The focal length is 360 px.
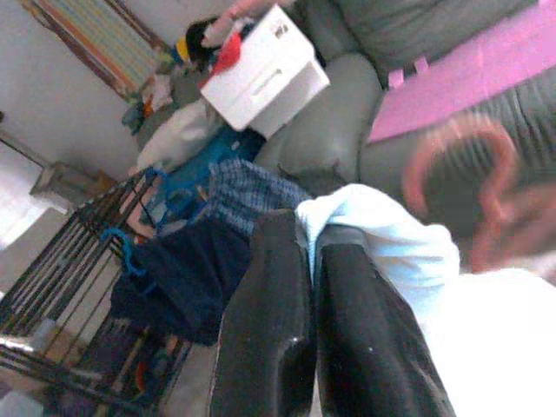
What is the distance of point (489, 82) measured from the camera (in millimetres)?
810

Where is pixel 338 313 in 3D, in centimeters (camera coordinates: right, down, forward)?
(1.0, 1.9, 6.2)

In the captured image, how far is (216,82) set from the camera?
1172 mm

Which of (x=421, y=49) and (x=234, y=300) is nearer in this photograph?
(x=234, y=300)

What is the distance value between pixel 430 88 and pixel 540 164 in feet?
1.17

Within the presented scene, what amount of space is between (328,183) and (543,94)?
523 mm

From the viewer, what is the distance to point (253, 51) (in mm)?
1129

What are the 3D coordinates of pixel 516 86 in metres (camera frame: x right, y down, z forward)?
(0.505, -0.257, 0.742)

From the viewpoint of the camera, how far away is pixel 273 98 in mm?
1128

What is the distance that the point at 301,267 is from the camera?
68 mm

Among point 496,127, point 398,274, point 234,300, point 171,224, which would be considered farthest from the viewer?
point 171,224

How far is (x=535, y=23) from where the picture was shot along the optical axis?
2.834 feet

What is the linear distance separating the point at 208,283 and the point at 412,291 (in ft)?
2.61

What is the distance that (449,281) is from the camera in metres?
0.11

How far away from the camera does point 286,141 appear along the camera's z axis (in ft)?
3.58

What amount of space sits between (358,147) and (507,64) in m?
0.39

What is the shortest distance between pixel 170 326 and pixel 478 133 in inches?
33.69

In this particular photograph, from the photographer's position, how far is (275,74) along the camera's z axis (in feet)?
3.66

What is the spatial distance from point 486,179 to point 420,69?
0.48m

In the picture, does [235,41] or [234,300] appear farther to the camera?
[235,41]

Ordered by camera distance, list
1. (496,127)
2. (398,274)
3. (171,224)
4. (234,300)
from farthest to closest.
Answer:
(171,224)
(496,127)
(398,274)
(234,300)

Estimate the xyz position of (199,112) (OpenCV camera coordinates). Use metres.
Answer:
(-0.294, -0.340, 1.264)

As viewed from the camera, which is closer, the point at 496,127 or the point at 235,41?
the point at 496,127
